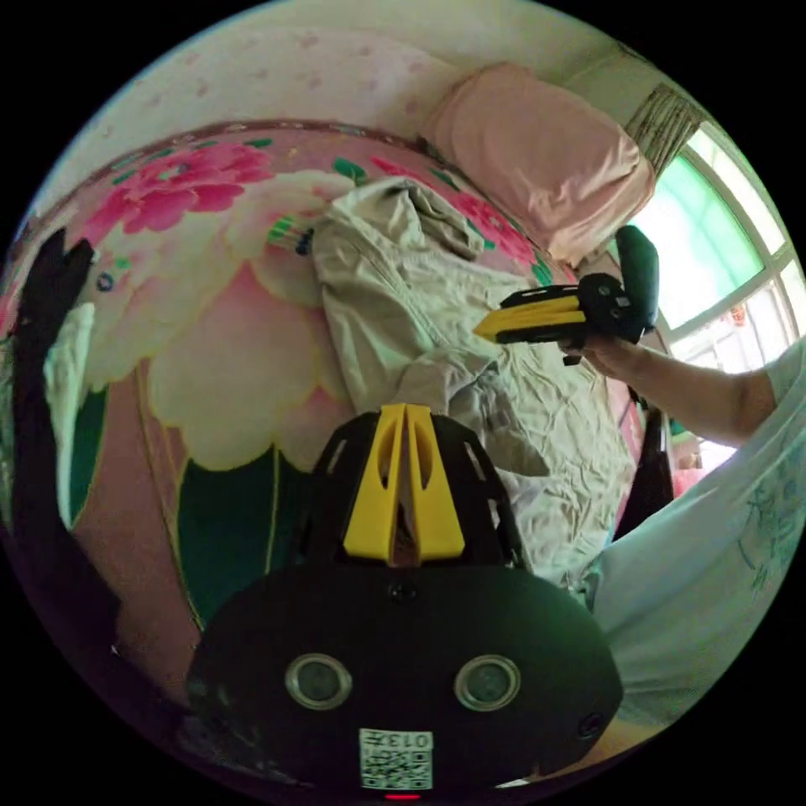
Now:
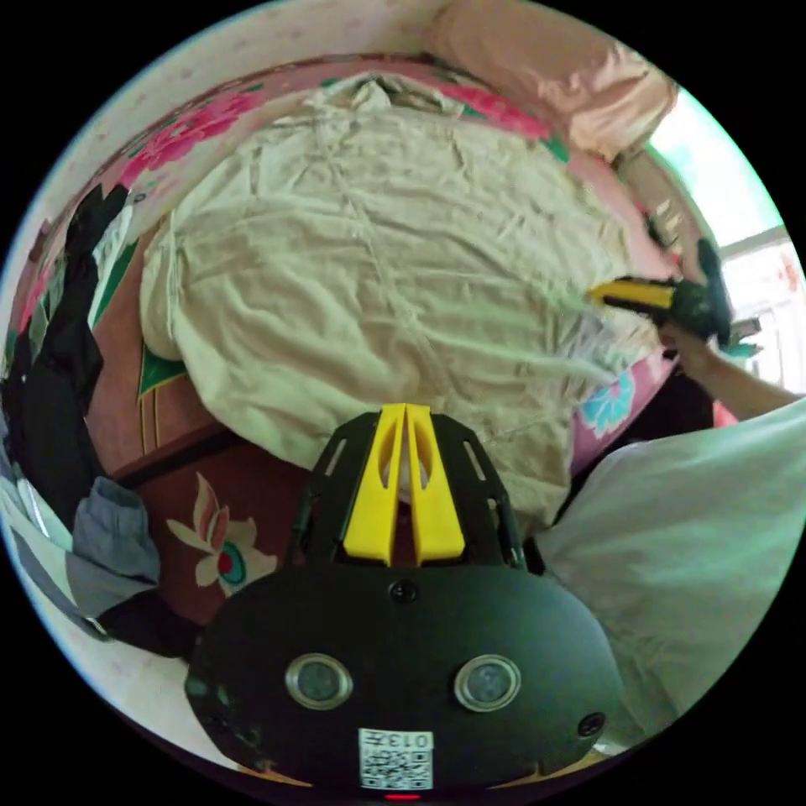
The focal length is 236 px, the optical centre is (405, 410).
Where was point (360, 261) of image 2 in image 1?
hidden
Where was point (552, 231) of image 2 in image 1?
[570, 415]
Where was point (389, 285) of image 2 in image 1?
hidden
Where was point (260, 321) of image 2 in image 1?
hidden
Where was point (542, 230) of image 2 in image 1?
[566, 419]
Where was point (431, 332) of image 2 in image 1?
hidden
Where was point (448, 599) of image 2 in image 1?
on the gripper
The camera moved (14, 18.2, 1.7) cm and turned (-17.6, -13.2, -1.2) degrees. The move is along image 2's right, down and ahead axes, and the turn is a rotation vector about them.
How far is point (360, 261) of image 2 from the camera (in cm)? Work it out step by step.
In image 1: hidden, so can't triangulate
Depth ≈ 18.4 cm
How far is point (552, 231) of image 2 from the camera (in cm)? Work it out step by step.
In image 1: (570, 415)
Lens distortion: too large to triangulate
Depth ≈ 24.5 cm
